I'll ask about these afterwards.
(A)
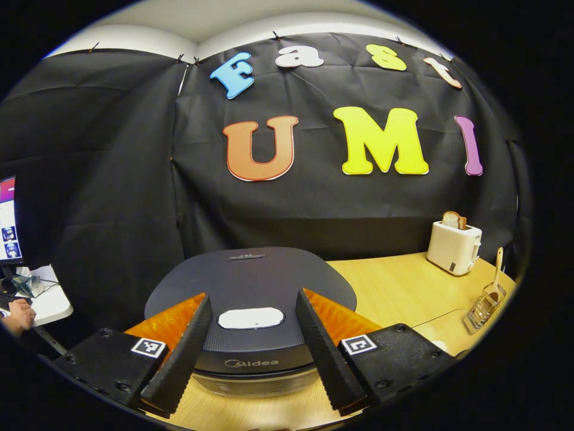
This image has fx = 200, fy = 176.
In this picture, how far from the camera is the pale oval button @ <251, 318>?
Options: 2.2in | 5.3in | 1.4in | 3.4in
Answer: 5.3in
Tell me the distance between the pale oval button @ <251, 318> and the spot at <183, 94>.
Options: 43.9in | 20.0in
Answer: 43.9in
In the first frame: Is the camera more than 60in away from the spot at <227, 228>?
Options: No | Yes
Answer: No
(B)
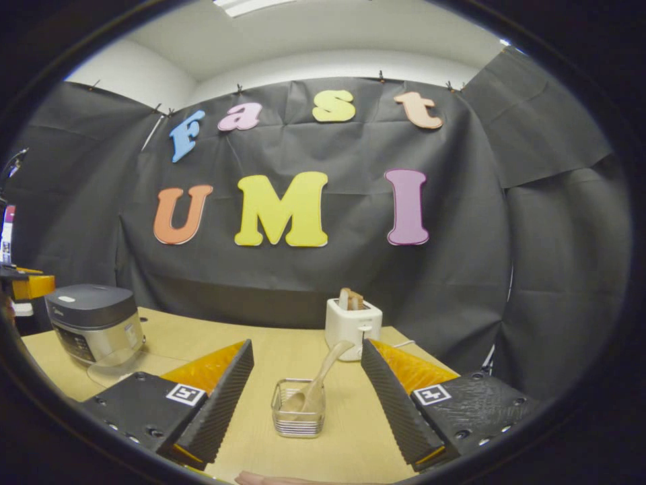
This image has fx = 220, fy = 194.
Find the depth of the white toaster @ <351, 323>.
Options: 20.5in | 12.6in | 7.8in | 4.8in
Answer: 20.5in
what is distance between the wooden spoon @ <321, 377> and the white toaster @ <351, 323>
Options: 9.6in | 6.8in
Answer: 9.6in
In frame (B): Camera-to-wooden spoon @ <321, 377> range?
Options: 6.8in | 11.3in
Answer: 11.3in
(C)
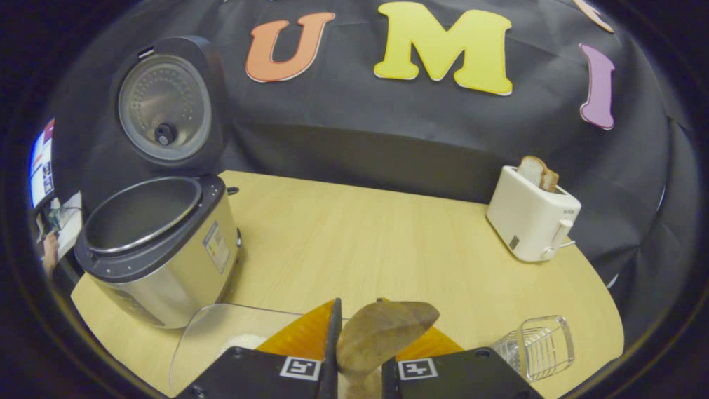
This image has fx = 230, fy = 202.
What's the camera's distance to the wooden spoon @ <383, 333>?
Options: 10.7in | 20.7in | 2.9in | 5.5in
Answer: 2.9in
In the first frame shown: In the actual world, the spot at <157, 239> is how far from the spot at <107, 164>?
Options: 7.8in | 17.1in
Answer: 17.1in
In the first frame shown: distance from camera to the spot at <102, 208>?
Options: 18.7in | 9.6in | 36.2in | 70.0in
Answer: 18.7in
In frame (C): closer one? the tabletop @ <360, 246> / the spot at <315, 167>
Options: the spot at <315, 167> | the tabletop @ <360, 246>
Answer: the tabletop @ <360, 246>
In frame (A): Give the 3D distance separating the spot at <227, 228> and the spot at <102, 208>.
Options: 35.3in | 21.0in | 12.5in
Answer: 21.0in
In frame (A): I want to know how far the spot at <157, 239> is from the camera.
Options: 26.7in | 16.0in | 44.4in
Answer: 26.7in
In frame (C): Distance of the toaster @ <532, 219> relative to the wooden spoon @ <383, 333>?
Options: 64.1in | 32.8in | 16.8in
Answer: 16.8in
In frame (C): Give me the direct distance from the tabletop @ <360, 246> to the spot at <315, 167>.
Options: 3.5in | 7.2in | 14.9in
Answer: 14.9in
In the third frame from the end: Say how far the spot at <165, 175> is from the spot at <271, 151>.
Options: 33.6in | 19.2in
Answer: 19.2in
